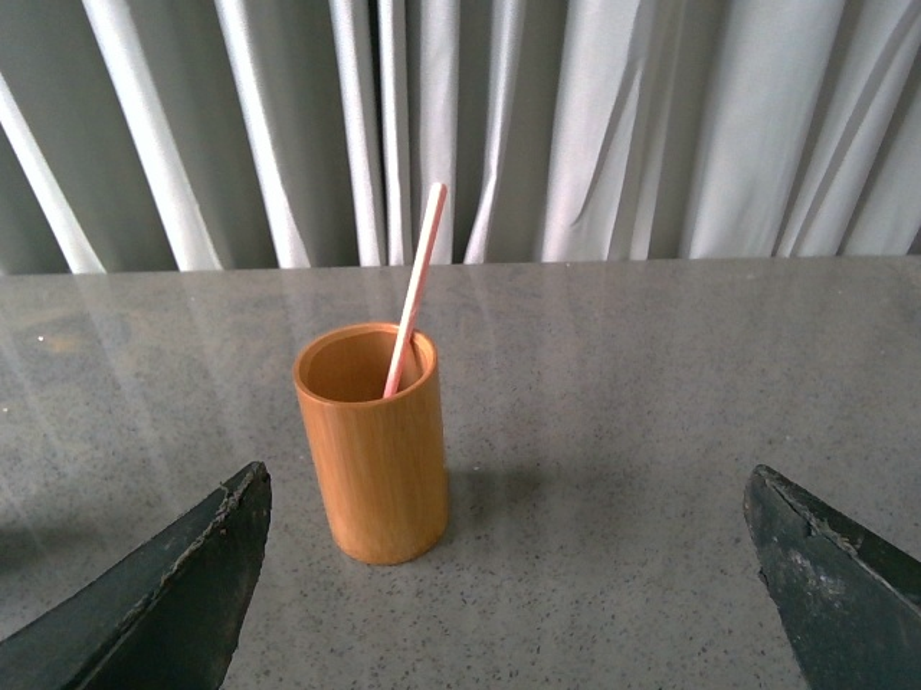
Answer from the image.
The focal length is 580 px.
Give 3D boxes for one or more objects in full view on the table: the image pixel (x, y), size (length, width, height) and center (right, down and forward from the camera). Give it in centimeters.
1. orange cup: [379, 463], [8.2, 7.7, 12.9], [-5.0, 6.4, 35.3] cm

